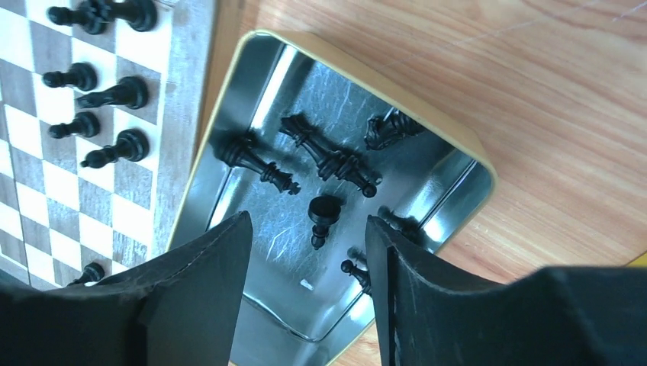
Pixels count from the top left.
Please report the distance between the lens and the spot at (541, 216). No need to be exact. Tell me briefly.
The estimated depth of the spot at (541, 216) from the camera is 7 in.

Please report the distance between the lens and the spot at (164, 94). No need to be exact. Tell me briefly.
The estimated depth of the spot at (164, 94) from the camera is 7 in.

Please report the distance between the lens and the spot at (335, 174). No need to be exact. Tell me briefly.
The estimated depth of the spot at (335, 174) from the camera is 7 in.

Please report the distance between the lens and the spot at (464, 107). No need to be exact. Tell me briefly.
The estimated depth of the spot at (464, 107) from the camera is 6 in.

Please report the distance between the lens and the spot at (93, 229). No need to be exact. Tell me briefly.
The estimated depth of the spot at (93, 229) from the camera is 9 in.

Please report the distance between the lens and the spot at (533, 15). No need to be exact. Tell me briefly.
The estimated depth of the spot at (533, 15) from the camera is 5 in.

